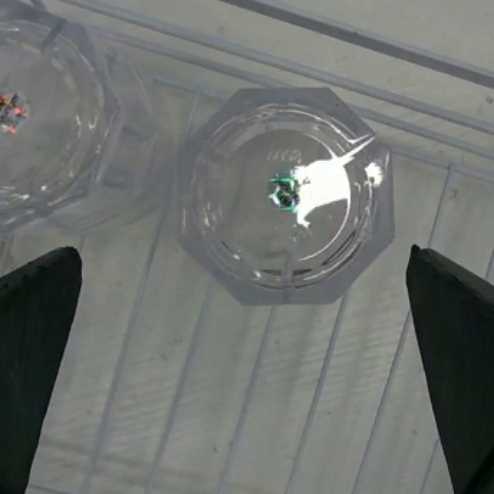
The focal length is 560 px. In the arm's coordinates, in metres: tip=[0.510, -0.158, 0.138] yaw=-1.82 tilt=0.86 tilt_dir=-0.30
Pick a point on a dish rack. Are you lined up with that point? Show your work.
Dish rack: at (207, 412)
Spot straight below the gripper: (237, 276)
Error right in the image ~ -0.011 m
Error up in the image ~ -0.081 m
Image right, in the arm's axes = (cos(yaw), sin(yaw)) = (cos(-1.82), sin(-1.82)) = (-0.247, -0.969)
Image up, in the arm's axes = (-sin(yaw), cos(yaw)) = (0.969, -0.247)
Move = error right * image right + error up * image up = -0.011 * (-0.247, -0.969) + (-0.081) * (0.969, -0.247) = (-0.076, 0.031) m
New position = tip + move = (0.510, -0.158) + (-0.076, 0.031) = (0.434, -0.127) m
Distance to move = sqrt((-0.076)**2 + 0.031**2) = 0.082 m
Lined up (within 0.02 m)? 0.082 >= 0.02, so no
